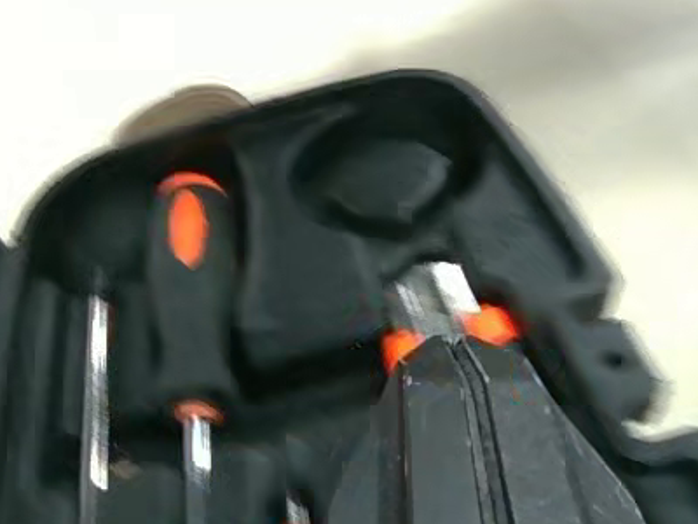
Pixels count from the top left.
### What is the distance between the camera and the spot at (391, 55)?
about 27 cm

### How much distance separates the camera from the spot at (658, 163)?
about 20 cm

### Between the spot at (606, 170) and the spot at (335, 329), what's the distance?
about 10 cm

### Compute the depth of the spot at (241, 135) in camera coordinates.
about 21 cm

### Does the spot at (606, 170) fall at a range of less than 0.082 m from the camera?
no

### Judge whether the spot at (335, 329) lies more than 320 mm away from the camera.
no

